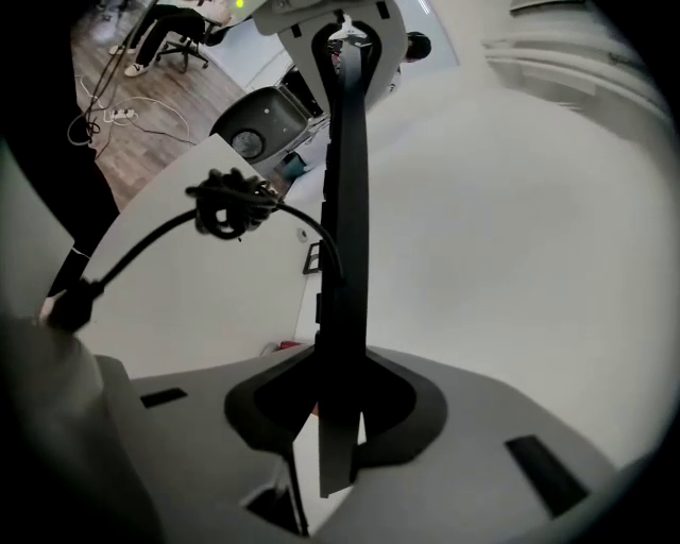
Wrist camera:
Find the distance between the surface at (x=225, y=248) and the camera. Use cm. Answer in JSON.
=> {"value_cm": 35.4}
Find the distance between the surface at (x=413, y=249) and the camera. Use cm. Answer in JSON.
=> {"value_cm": 41.4}
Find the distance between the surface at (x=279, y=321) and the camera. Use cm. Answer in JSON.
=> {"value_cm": 45.6}
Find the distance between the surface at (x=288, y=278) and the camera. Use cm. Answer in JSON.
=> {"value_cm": 52.4}
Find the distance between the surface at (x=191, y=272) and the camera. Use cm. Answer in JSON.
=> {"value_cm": 27.5}
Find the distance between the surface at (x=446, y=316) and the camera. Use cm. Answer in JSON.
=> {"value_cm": 28.8}
